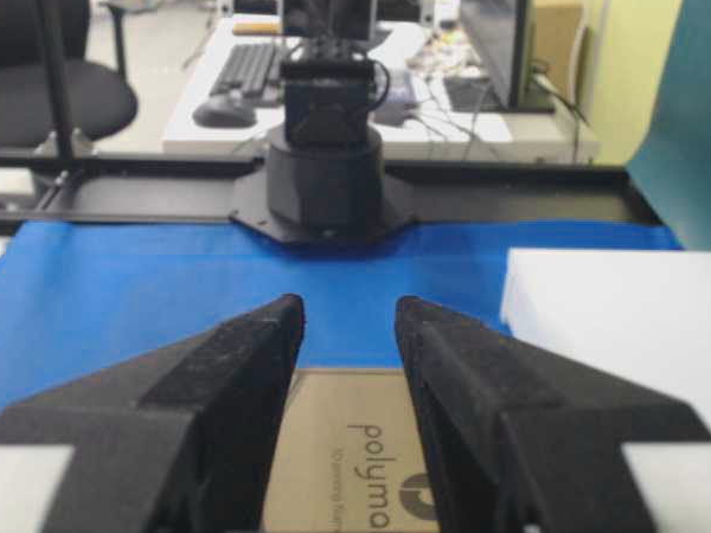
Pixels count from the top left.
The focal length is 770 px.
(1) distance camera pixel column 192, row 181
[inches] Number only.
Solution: 30.9
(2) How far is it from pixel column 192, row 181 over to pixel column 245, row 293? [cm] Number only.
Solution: 23.5
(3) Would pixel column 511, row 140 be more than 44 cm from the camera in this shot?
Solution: Yes
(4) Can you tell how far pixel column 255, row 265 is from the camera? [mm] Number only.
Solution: 628
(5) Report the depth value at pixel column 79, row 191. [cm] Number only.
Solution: 75.4
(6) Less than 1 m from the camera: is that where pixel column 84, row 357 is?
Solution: Yes
